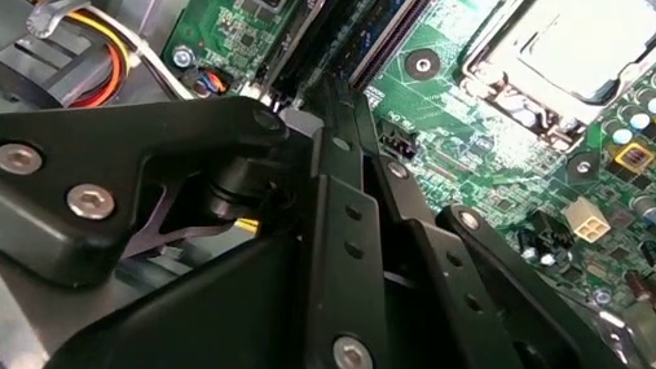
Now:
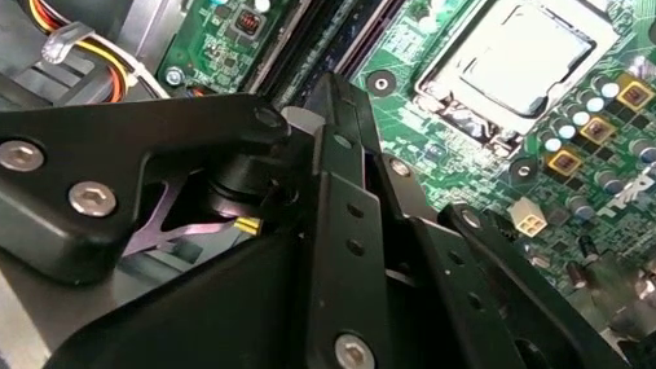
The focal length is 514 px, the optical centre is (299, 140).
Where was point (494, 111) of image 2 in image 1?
[555, 97]
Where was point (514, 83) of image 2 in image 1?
[581, 64]
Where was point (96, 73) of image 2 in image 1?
[91, 51]
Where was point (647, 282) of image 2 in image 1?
out of view
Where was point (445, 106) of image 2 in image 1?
[497, 92]
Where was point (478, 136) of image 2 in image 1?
[533, 126]
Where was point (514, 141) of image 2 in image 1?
[575, 132]
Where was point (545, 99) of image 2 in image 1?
[616, 82]
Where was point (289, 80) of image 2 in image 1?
[315, 62]
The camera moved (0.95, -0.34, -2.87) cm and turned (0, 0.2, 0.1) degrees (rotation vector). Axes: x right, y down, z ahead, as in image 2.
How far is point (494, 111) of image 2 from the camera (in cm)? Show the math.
In image 1: (555, 97)
Lens distortion: small
With the camera's turn undone = (555, 97) rotated by (0, -0.2, -0.1) degrees = (553, 97)
Disparity in x = 553 - 494 = 59 px
Pixels from centre = 553 - 299 = 254 px
Depth = (focal length * move right - pixels from centre * move ahead) / disparity = (514 * 0.95 - 254 * (-2.87)) / 59 = (488.3 - (-728.98)) / 59 = 1217.28 / 59 = 20.6 cm
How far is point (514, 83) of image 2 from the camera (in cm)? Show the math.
In image 1: (581, 64)
Lens distortion: small
With the camera's turn undone = (581, 64) rotated by (0, -0.2, -0.1) degrees = (579, 64)
Disparity in x = 579 - 514 = 65 px
Pixels from centre = 579 - 299 = 280 px
Depth = (focal length * move right - pixels from centre * move ahead) / disparity = (514 * 0.95 - 280 * (-2.87)) / 65 = (488.3 - (-803.6)) / 65 = 1291.9 / 65 = 19.9 cm
